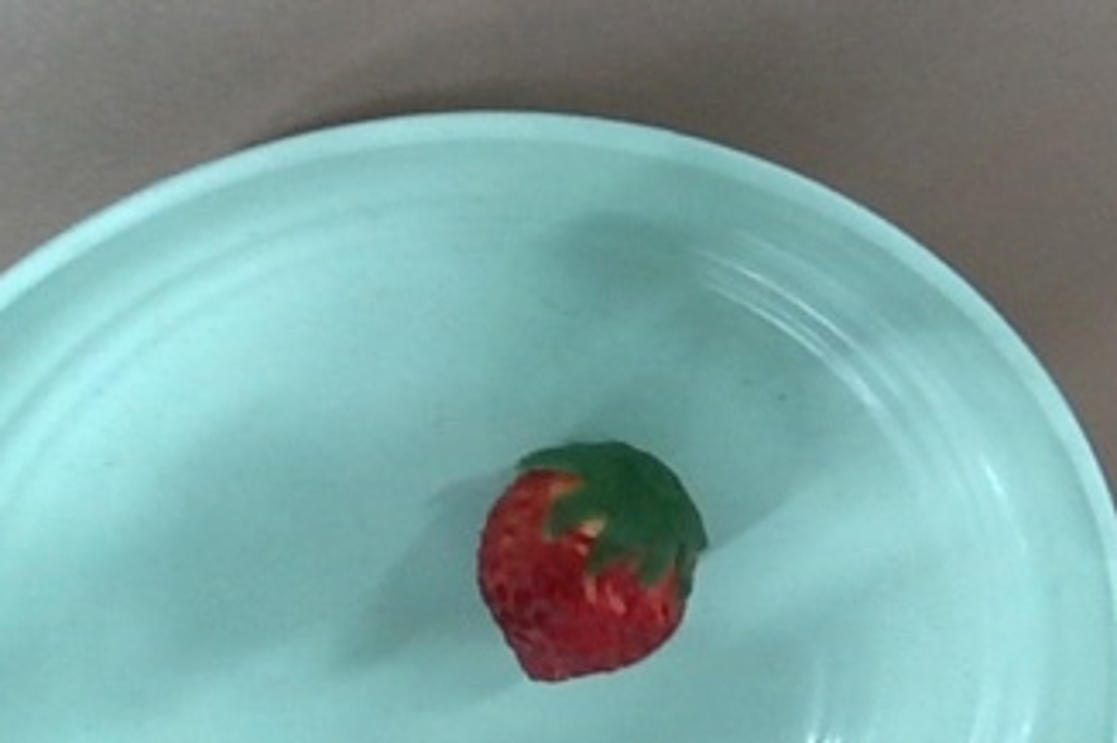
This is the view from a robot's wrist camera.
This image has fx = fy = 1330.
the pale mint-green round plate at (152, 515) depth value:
195 mm
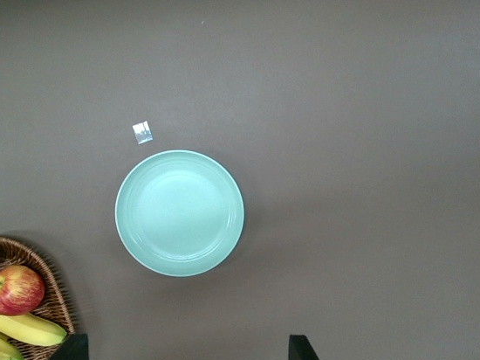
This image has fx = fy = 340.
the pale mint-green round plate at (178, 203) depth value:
540 mm
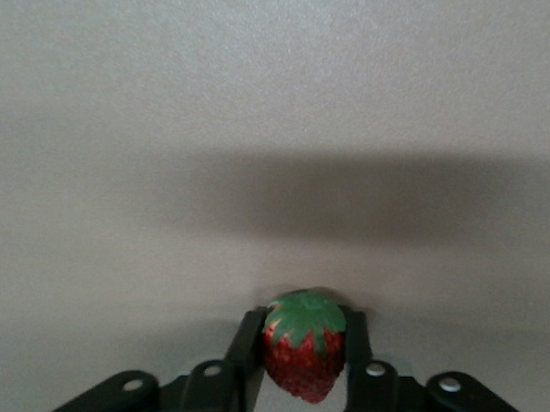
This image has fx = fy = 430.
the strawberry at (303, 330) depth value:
136 mm
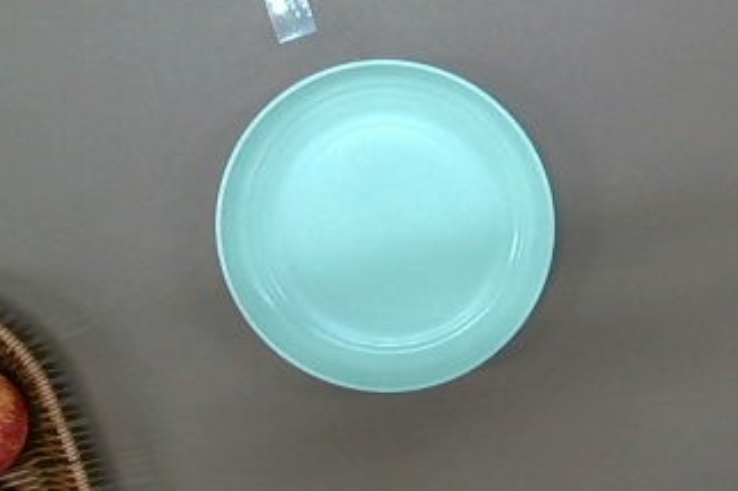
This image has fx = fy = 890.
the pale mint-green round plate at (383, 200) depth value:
540 mm
